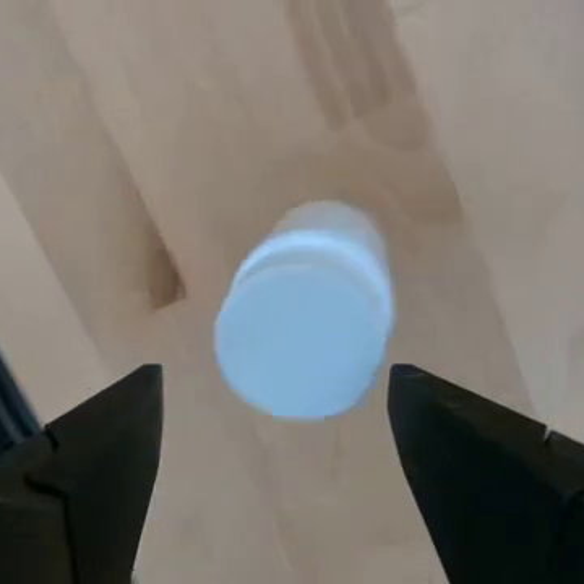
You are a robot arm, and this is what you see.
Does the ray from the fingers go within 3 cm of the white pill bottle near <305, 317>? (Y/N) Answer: Y
